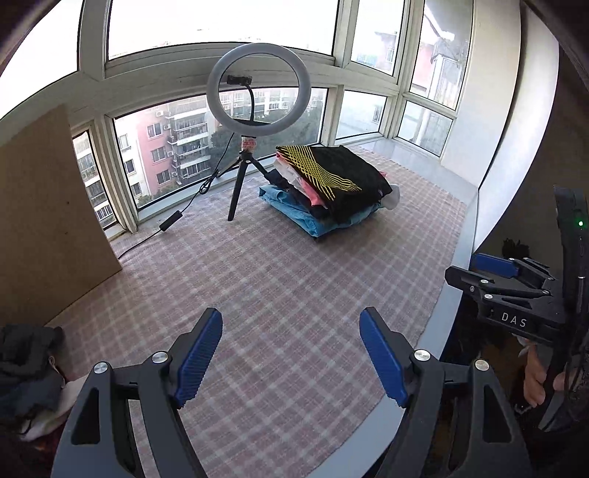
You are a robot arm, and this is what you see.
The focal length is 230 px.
### Quick one: depth of the checked cloth at x=258, y=287?
[a] 44.4 cm
[b] 220.9 cm
[c] 129.4 cm
[d] 75.8 cm
a

### Check whether the distance from the camera to the point at x=372, y=132 exceeds 60 cm.
[a] No
[b] Yes
b

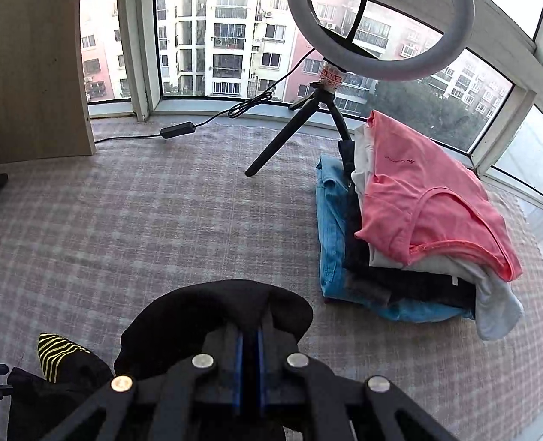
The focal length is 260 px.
### Quick one: depth of the pink shirt at x=426, y=208?
[a] 42.8 cm
[b] 15.2 cm
[c] 25.5 cm
[d] 71.8 cm
c

### Check whether the distance from the camera to the point at x=69, y=277 exceeds 10 cm.
[a] No
[b] Yes
b

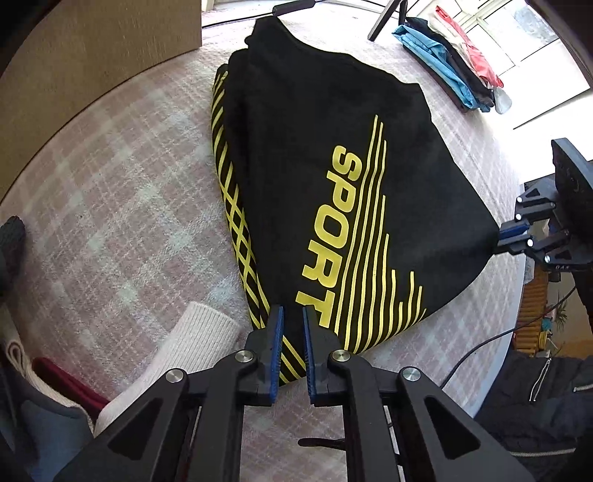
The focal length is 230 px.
### Quick one: depth of the pink plaid bedspread at x=122, y=193?
[a] 6.9 cm
[b] 11.6 cm
[c] 2.4 cm
[d] 4.1 cm
b

### Check whether the distance from the camera to the black SPORT shirt at x=334, y=156 exceeds 10 cm.
[a] Yes
[b] No
a

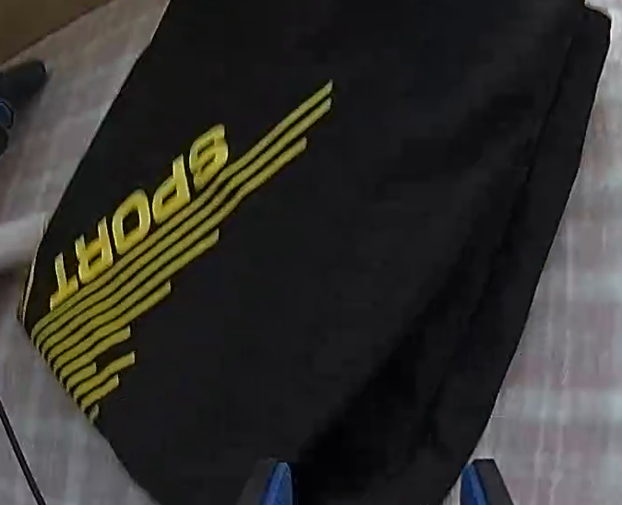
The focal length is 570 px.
### Quick one: depth of the point at x=367, y=489?
[a] 8.4 cm
[b] 17.8 cm
[c] 4.0 cm
[d] 37.7 cm
b

### Check whether the distance from the camera to the point at x=483, y=240 exceeds 30 cm.
[a] Yes
[b] No
b

